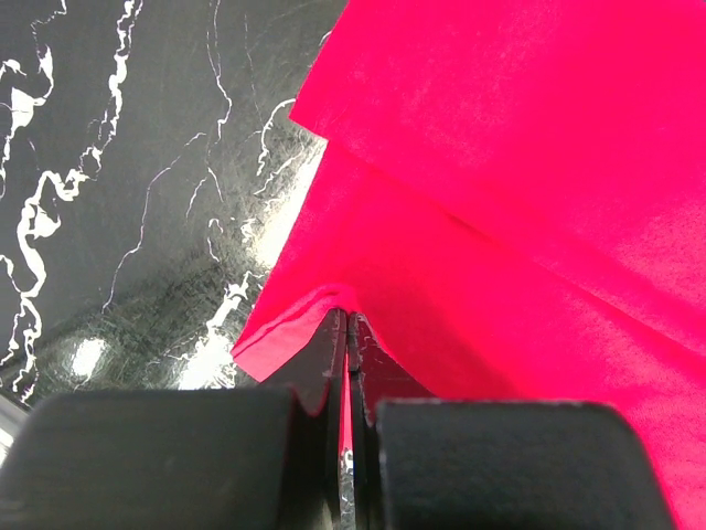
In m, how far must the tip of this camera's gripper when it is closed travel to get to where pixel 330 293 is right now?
0.06

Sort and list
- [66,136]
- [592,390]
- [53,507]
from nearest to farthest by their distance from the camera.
[53,507]
[592,390]
[66,136]

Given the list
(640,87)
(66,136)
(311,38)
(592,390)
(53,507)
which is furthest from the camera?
(66,136)

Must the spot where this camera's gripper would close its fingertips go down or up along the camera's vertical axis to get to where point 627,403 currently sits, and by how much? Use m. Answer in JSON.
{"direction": "down", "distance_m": 0.043}

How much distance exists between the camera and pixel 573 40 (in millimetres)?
152

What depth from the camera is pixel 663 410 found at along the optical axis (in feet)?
0.63

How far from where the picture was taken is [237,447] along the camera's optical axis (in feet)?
0.10

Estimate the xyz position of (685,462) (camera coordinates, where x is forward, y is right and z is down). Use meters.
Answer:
(0.196, 0.152, 0.089)

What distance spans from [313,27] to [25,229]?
0.662ft

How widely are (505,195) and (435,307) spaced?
60 millimetres

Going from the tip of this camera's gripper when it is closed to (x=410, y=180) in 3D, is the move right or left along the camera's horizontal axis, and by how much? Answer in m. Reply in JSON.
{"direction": "right", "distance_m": 0.026}

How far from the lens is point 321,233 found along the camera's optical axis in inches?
7.89

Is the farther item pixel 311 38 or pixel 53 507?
pixel 311 38

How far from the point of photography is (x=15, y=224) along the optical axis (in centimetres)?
24.6

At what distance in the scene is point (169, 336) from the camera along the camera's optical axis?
0.815 ft

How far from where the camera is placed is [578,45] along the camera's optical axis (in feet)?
0.50

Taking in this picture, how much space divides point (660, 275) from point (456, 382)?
0.326 ft

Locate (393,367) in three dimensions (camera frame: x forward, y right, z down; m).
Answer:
(0.096, 0.009, 0.022)

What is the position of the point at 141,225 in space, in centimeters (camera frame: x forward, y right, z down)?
(22.7, -11.3, -2.3)

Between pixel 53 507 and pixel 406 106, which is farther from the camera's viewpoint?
pixel 406 106

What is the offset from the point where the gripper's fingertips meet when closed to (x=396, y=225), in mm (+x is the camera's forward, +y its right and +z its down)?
(45, 21, -39)

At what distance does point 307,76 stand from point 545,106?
3.82 inches

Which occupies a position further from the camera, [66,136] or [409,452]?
[66,136]

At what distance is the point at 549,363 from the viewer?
0.20 m

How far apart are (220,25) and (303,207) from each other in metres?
0.09

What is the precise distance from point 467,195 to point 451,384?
0.307 ft

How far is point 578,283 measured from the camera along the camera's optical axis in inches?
7.12
